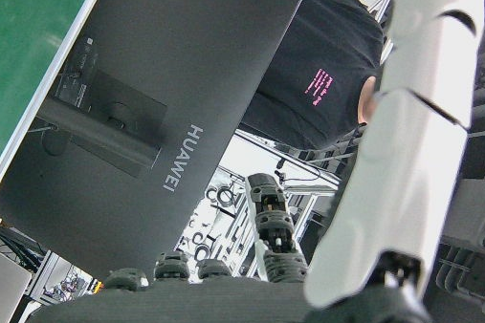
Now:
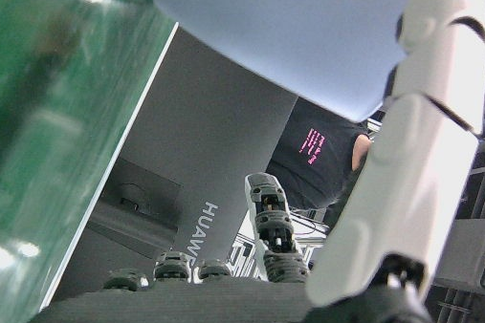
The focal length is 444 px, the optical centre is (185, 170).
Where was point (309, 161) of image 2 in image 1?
[314, 103]
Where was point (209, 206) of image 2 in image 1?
[195, 129]
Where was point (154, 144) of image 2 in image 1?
[143, 63]
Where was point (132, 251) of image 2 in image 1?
[118, 170]
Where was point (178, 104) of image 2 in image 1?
[169, 22]
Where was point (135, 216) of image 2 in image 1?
[118, 132]
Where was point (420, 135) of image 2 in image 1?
moved
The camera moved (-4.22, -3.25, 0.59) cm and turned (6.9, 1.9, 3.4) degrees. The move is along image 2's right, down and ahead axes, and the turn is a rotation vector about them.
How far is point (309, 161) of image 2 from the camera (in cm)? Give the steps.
In image 1: (314, 103)
Lens distortion: small
Corrected for the turn = (314, 103) rotated by (-6.9, -1.9, -3.4) degrees = (294, 150)
Shift in x = 294 - 309 = -15 px
Pixels from centre = 294 - 185 = 109 px
Depth = (focal length · move right - pixels from centre · move ahead) / shift = (444 · (-4.22) - 109 · 0.59) / (-15) = (-1873.68 - 64.31) / (-15) = -1937.99 / (-15) = 129.2 cm
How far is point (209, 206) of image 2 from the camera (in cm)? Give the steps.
In image 1: (195, 129)
Lens distortion: small
Corrected for the turn = (195, 129) rotated by (-6.9, -1.9, -3.4) degrees = (179, 182)
Shift in x = 179 - 209 = -30 px
Pixels from centre = 179 - 185 = -6 px
Depth = (focal length · move right - pixels from centre · move ahead) / shift = (444 · (-4.22) - (-6) · 0.59) / (-30) = (-1873.68 - (-3.54)) / (-30) = -1870.14 / (-30) = 62.3 cm
